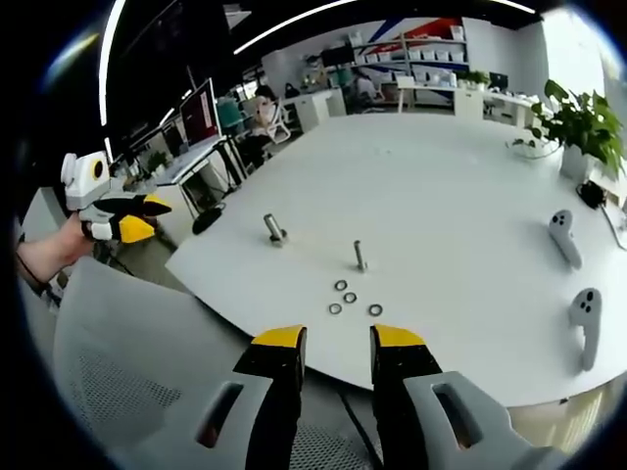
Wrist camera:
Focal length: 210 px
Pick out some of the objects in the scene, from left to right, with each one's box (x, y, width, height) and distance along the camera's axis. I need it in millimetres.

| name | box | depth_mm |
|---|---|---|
| white office desk | [154, 134, 70, 52] | 550 |
| white office desk | [167, 114, 460, 292] | 343 |
| metal bolt | [264, 213, 23, 34] | 392 |
| white office desk | [282, 88, 64, 45] | 3274 |
| metal ring | [334, 280, 14, 12] | 304 |
| metal ring | [343, 292, 15, 12] | 287 |
| metal ring | [368, 304, 15, 12] | 262 |
| white office desk | [398, 84, 136, 44] | 1938 |
| white cabinet | [454, 89, 29, 31] | 1937 |

